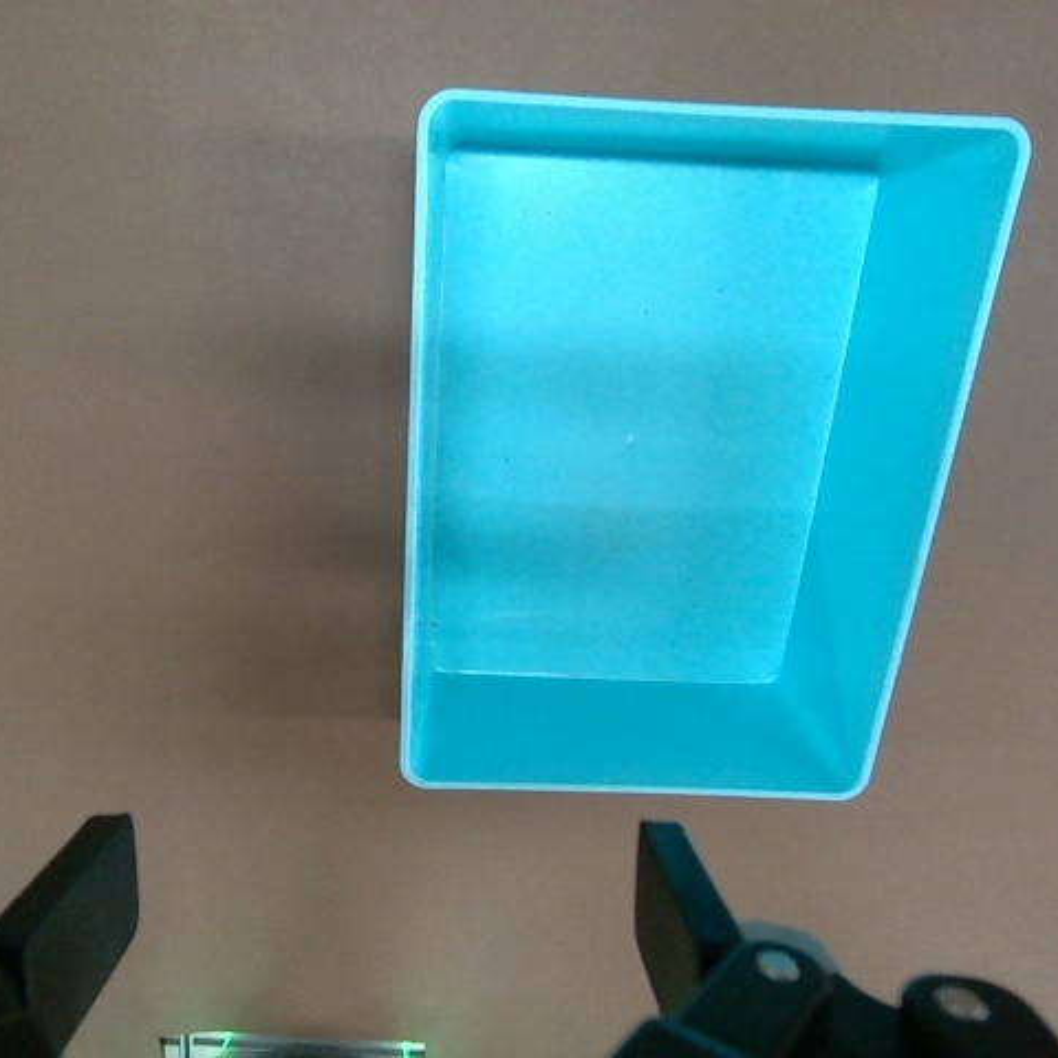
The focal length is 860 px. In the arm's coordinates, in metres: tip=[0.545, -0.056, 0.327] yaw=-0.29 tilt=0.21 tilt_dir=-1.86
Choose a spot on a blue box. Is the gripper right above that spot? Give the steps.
Blue box: pixel (697, 325)
Spot straight below the gripper: (420, 501)
Error right in the picture ~ 0.147 m
Error up in the picture ~ 0.068 m
Picture right, in the arm's axes = (cos(yaw), sin(yaw)) = (cos(-0.29), sin(-0.29)) = (0.958, -0.286)
Picture up, in the arm's axes = (-sin(yaw), cos(yaw)) = (0.286, 0.958)
Move = error right * picture right + error up * picture up = 0.147 * (0.958, -0.286) + 0.068 * (0.286, 0.958) = (0.160, 0.023) m
Target = tip + move = (0.545, -0.056) + (0.160, 0.023) = (0.705, -0.033) m
Length of the move = sqrt(0.160**2 + 0.023**2) = 0.162 m
Lined up (within 0.02 m)? 0.162 >= 0.02, so no
